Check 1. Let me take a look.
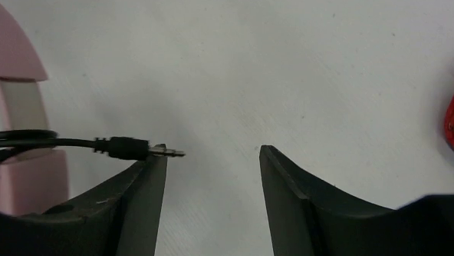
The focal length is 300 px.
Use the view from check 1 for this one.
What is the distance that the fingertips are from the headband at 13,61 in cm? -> Measured from the fingertips, the headband at 13,61 is 9.1 centimetres away.
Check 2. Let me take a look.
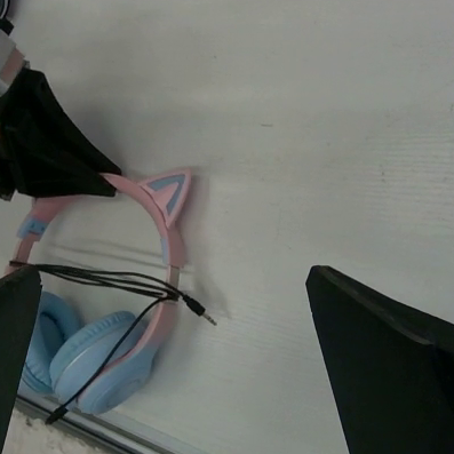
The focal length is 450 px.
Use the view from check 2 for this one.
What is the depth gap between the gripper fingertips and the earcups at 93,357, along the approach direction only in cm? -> Only counting the approach direction, the earcups at 93,357 is forward of the fingertip plane by 6.2 centimetres.
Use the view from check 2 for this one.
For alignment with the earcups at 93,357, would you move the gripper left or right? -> Relative to my fingers, the earcups at 93,357 is on my left.
